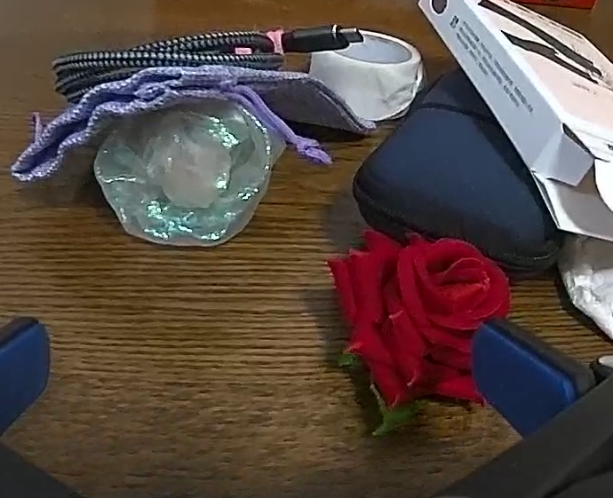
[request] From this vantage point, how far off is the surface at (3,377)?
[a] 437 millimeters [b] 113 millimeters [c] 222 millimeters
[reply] [b]
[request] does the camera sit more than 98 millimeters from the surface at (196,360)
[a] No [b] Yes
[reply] [b]
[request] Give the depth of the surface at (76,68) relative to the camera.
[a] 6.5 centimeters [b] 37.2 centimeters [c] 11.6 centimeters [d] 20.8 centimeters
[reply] [d]
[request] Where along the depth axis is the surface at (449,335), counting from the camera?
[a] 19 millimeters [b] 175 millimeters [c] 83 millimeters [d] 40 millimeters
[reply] [b]
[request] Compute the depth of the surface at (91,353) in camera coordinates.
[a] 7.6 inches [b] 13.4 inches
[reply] [a]
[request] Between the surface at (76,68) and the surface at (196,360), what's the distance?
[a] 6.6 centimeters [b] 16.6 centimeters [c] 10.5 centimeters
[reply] [c]
